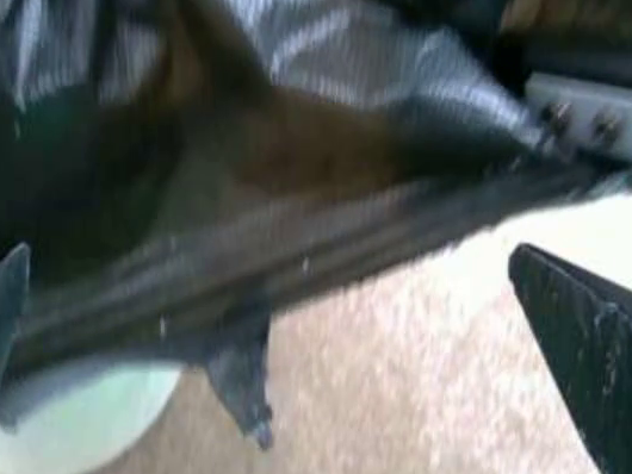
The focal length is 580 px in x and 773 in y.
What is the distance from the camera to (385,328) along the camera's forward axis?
1.473 feet

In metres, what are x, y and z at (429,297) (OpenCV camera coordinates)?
(0.085, 0.035, 0.472)

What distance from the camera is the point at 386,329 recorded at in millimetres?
449

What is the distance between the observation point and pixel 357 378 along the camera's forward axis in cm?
42.5

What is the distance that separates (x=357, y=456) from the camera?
40.0cm

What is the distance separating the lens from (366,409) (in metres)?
0.416

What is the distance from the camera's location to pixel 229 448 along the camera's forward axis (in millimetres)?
381

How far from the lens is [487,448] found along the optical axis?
0.431m

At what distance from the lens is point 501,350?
18.34 inches

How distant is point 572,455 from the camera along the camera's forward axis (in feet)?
1.469

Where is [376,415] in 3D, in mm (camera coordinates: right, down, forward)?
(40, 93, 417)
